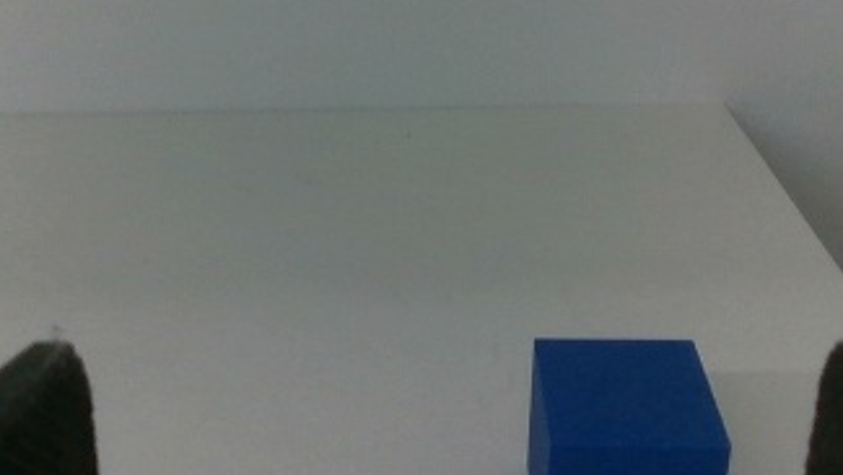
What left-right shift would put the TCP in line with the blue cube? Use centimeters. Leave out the unit. Use signs: + is right. 5.8
What forward advance puts the fingertips level with the blue cube? Use centimeters. Leave out the unit. 16.3
